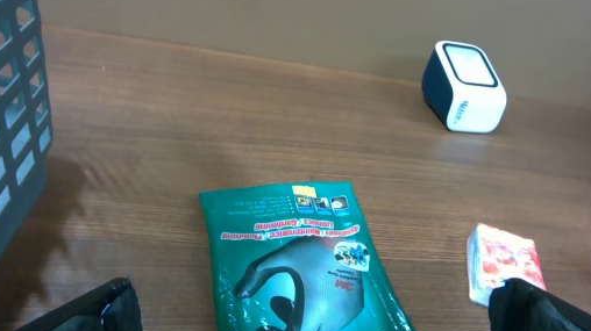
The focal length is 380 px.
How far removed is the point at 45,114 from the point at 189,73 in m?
0.253

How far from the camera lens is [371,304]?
0.851 feet

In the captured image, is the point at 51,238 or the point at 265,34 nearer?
the point at 51,238

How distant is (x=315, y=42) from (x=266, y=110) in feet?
0.595

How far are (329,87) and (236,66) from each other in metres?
0.140

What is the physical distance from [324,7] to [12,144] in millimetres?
439

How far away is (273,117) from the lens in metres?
0.468

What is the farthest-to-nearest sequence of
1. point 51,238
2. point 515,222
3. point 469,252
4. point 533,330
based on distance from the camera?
point 515,222 > point 469,252 > point 51,238 > point 533,330

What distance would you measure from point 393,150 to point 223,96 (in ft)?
0.732

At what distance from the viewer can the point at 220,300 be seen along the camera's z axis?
249 millimetres

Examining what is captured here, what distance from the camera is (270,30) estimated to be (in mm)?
578

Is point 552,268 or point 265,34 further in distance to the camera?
point 265,34

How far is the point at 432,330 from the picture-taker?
0.269 meters

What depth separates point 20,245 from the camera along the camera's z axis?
0.276 m

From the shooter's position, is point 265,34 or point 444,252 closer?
point 444,252

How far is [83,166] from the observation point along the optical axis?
34.8 cm

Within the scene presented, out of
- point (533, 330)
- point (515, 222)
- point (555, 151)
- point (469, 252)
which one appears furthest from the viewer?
point (555, 151)

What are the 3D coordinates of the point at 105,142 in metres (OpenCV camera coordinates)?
(-0.185, -0.023, 0.381)

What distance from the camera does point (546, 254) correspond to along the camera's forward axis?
0.350 m

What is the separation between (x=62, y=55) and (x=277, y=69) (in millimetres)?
282

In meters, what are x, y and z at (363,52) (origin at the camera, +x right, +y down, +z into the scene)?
(0.110, -0.182, 0.603)

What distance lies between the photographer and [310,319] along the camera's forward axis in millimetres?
242

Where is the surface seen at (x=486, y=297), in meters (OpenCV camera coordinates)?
(0.152, 0.105, 0.288)
